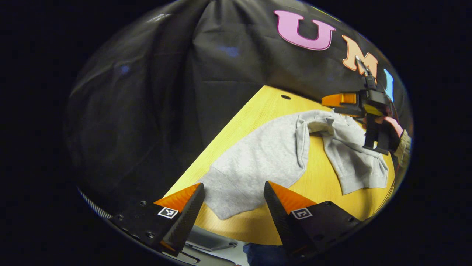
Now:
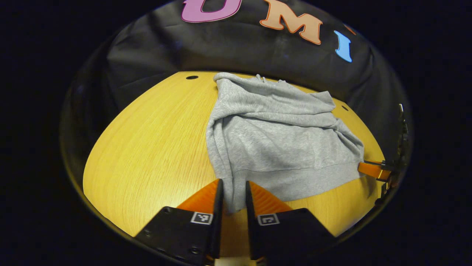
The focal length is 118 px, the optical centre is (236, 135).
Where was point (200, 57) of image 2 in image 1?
[291, 79]
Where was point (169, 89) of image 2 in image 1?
[279, 104]
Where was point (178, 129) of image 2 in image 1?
[316, 143]
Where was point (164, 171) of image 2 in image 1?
[322, 171]
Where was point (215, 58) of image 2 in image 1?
[303, 84]
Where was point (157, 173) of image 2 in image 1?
[318, 172]
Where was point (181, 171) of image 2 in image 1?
[330, 171]
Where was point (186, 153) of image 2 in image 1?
[328, 160]
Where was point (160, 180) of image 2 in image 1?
[321, 177]
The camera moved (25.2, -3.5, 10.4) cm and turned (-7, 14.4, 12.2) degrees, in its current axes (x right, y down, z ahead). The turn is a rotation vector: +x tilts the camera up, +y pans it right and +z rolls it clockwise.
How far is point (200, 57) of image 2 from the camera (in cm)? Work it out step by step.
In image 1: (291, 79)
Lens distortion: too large to triangulate
Depth by eye: about 43.2 cm
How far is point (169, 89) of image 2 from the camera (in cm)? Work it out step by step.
In image 1: (279, 104)
Lens distortion: too large to triangulate
Depth by eye: about 33.0 cm
